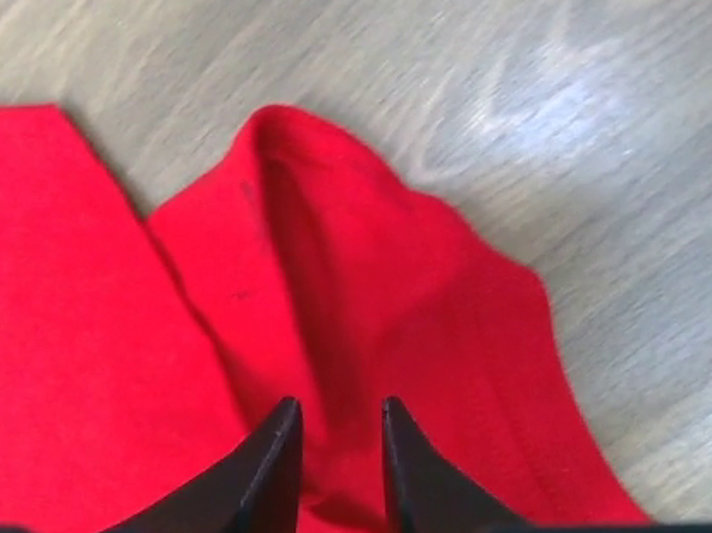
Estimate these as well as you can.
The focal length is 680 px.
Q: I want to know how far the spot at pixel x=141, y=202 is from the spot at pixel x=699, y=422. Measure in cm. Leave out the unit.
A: 16.4
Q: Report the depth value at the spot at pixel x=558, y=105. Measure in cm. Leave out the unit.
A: 17.1
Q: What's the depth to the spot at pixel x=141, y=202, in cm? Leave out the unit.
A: 20.0
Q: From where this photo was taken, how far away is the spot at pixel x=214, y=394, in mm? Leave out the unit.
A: 197
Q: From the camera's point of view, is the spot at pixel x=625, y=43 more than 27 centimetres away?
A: nope
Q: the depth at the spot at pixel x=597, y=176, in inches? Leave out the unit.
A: 6.7
